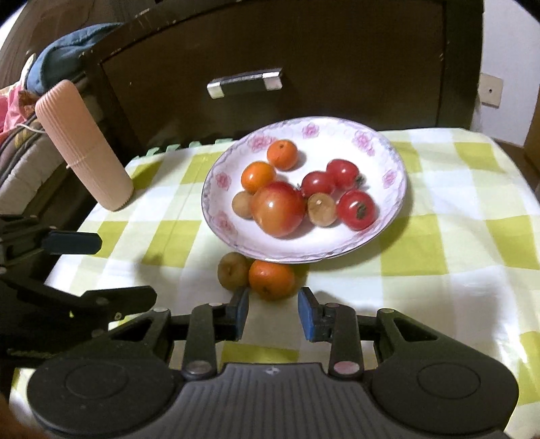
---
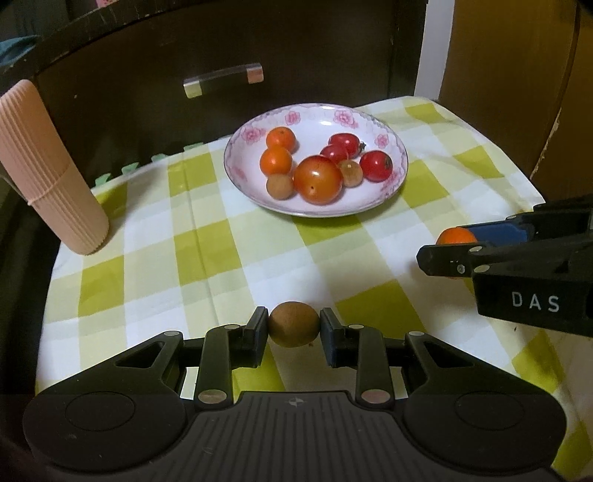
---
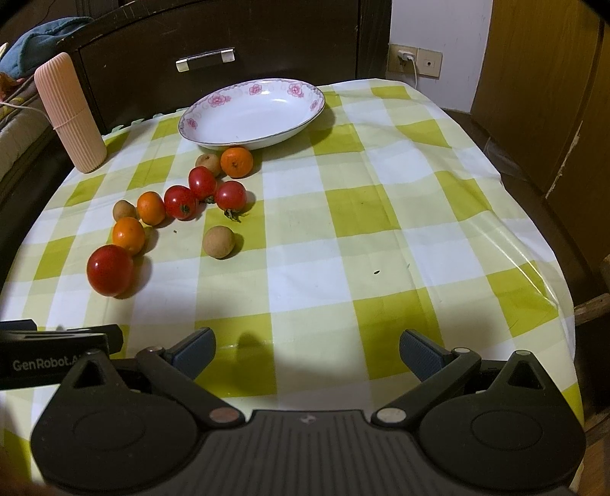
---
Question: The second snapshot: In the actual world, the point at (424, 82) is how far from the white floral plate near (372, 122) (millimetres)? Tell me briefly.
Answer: 727 millimetres

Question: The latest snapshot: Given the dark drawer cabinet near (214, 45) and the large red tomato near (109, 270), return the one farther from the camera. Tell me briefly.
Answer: The dark drawer cabinet, by depth.

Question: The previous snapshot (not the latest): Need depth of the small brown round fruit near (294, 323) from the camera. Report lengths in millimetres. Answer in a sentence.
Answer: The camera is 142 millimetres from the small brown round fruit near (294, 323).

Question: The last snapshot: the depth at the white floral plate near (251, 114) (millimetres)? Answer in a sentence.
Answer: The white floral plate near (251, 114) sits about 348 millimetres away.

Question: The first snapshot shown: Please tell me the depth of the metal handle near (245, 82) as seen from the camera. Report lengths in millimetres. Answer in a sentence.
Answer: The metal handle near (245, 82) sits about 248 millimetres away.

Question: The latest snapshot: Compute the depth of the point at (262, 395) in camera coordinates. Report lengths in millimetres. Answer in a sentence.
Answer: It's roughly 164 millimetres from the lens.

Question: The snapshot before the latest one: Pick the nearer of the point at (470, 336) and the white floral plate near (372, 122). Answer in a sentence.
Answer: The point at (470, 336) is the nearer one.

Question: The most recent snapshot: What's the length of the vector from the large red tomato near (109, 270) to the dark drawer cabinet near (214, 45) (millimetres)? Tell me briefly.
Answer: About 360 millimetres.

